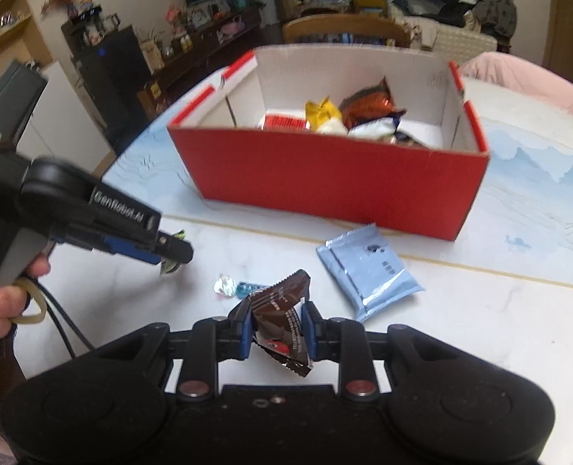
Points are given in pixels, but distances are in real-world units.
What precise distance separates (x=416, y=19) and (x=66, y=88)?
237.6cm

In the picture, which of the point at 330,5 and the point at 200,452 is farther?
the point at 330,5

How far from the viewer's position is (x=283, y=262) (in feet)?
0.861

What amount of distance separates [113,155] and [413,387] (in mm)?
2428

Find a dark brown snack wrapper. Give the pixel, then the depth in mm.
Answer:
(281, 320), 128 mm

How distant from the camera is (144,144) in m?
0.454

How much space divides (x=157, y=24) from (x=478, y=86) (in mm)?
3176

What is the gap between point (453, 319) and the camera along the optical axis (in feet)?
0.657

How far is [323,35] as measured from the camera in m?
0.848

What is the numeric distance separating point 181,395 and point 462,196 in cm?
22.4

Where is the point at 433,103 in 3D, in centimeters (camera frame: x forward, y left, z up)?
(32.4, -20.4, 18.0)

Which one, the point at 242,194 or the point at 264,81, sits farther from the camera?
the point at 264,81

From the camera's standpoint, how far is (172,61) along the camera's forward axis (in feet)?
7.411

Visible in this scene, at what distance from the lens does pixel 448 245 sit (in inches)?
9.53

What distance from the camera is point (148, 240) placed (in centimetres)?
15.1

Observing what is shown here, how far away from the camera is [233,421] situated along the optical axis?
46 millimetres

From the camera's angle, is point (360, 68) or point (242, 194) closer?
point (242, 194)

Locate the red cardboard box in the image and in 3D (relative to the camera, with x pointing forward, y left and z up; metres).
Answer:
[323, 176], at (0.233, -0.031, 0.047)

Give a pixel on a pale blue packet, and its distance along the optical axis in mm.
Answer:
(369, 271), 223 mm

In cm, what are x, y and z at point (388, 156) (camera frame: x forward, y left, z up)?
(18.8, -7.3, 5.4)
